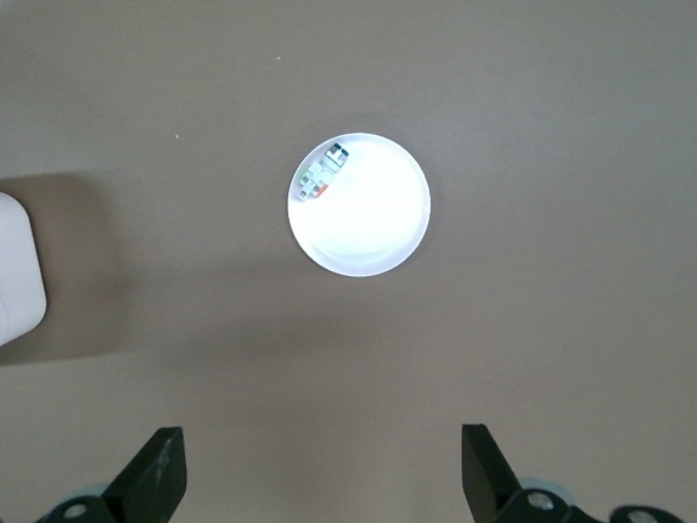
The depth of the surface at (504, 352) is 64.7 cm.
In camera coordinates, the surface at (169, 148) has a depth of 62.6 cm.
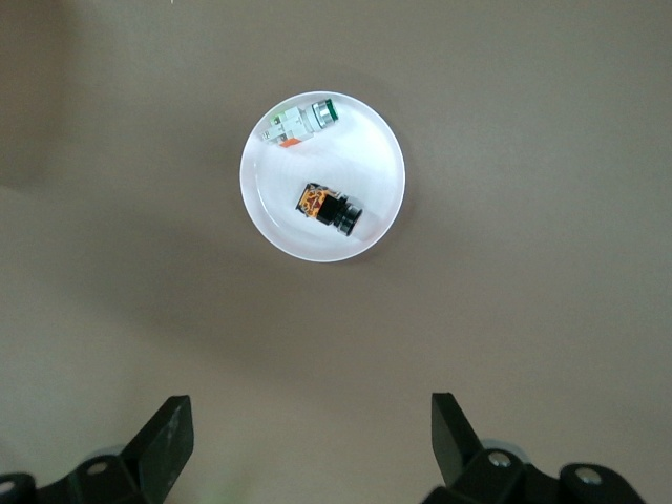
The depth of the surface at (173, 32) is 45.2 cm.
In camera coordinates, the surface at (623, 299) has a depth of 43.9 cm.
